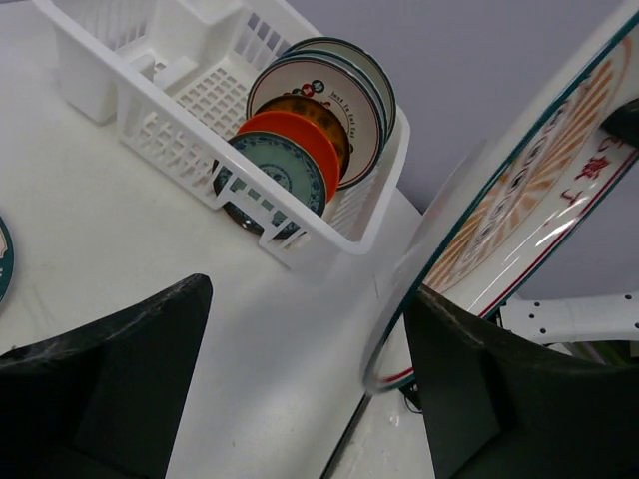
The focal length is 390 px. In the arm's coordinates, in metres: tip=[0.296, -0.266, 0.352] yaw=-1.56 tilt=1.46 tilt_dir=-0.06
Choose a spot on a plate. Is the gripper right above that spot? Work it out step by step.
Plate: at (322, 80)
Spot straight below the gripper: (147, 403)
Gap right in the picture ≈ 0.096 m
Gap up in the picture ≈ 0.372 m
Picture right, in the arm's axes = (cos(yaw), sin(yaw)) = (cos(-1.56), sin(-1.56)) = (0.011, -1.000)
Picture up, in the arm's axes = (-sin(yaw), cos(yaw)) = (1.000, 0.011)
Move = gap right × picture right + gap up × picture up = 0.096 × (0.011, -1.000) + 0.372 × (1.000, 0.011) = (0.373, -0.092) m
Target = tip + move = (0.296, -0.266) + (0.373, -0.092) = (0.669, -0.358) m
Length of the move = √(0.373² + (-0.092)²) = 0.384 m
Lined up (within 0.02 m)? 0.384 ≥ 0.02, so no
